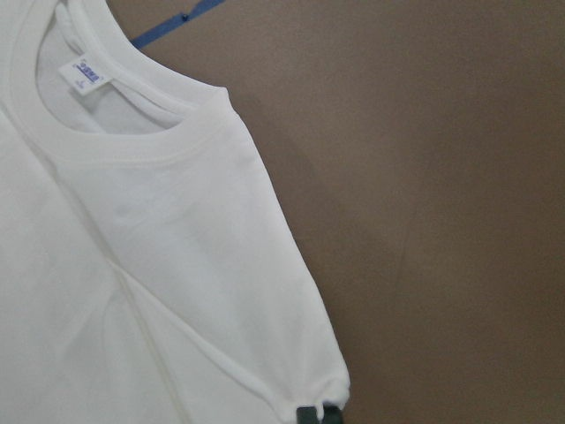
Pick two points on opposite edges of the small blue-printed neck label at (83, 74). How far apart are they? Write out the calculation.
Physical size ≈ 2.2 cm
Opposite edges: (72, 86), (95, 64)
Size in pixels = √((95 − 72)² + (86 − 64)²) = 32 px
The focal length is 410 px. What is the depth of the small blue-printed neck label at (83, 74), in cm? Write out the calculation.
Depth = focal length × physical size / size in pixels = 410 × 2.2 / 32 = 28.2 cm
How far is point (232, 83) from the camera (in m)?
0.28
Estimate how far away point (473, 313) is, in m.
0.23
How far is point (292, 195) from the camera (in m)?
0.26
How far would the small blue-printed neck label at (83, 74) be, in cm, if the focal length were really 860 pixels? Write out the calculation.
Depth = focal length × physical size / size in pixels = 860 × 2.2 / 32 = 59.1 cm
